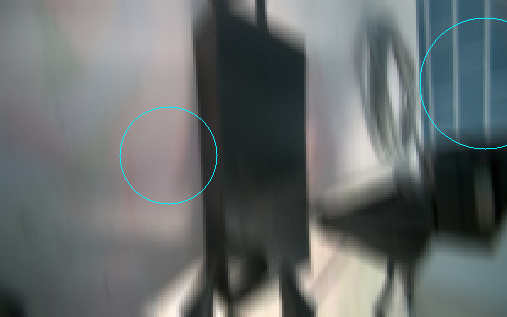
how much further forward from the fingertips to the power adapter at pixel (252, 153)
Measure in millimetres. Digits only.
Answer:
29
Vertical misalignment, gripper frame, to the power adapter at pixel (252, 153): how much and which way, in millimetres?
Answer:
53 up
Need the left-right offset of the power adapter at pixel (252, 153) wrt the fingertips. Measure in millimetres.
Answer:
4 right
